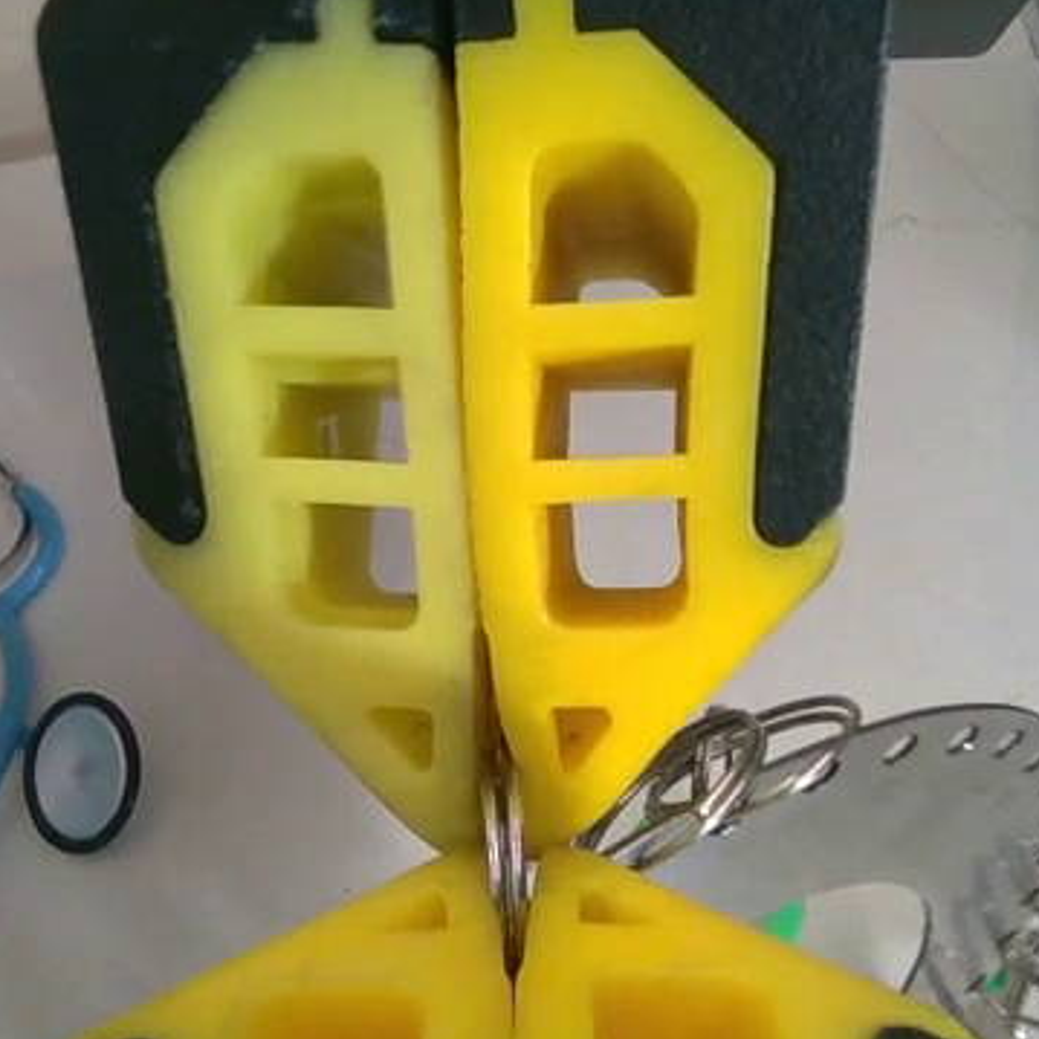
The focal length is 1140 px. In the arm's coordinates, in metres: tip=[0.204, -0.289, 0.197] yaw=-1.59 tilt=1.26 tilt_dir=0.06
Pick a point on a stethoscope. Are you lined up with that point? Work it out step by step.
Stethoscope: at (79, 748)
Where the gripper would land if lowered straight down: (521, 917)
Offset right in the image ≈ -0.177 m
Offset up in the image ≈ 0.150 m
Image right, in the arm's axes = (cos(yaw), sin(yaw)) = (cos(-1.59), sin(-1.59)) = (-0.019, -1.000)
Image up, in the arm's axes = (-sin(yaw), cos(yaw)) = (1.000, -0.019)
Move = offset right · image right + offset up · image up = -0.177 · (-0.019, -1.000) + 0.150 · (1.000, -0.019) = (0.153, 0.174) m
New position = tip + move = (0.204, -0.289) + (0.153, 0.174) = (0.357, -0.115) m
Length of the move = √(0.153² + 0.174²) = 0.232 m
Lined up (within 0.02 m)? 0.232 ≥ 0.02, so no
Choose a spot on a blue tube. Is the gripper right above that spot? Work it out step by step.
Blue tube: at (1, 724)
Where the gripper would land if lowered straight down: (521, 917)
Offset right in the image ≈ -0.208 m
Offset up in the image ≈ 0.163 m
Image right, in the arm's axes = (cos(yaw), sin(yaw)) = (cos(-1.59), sin(-1.59)) = (-0.019, -1.000)
Image up, in the arm's axes = (-sin(yaw), cos(yaw)) = (1.000, -0.019)
Move = offset right · image right + offset up · image up = -0.208 · (-0.019, -1.000) + 0.163 · (1.000, -0.019) = (0.167, 0.205) m
New position = tip + move = (0.204, -0.289) + (0.167, 0.205) = (0.371, -0.084) m
Length of the move = √(0.167² + 0.205²) = 0.264 m
Lined up (within 0.02 m)? 0.264 ≥ 0.02, so no
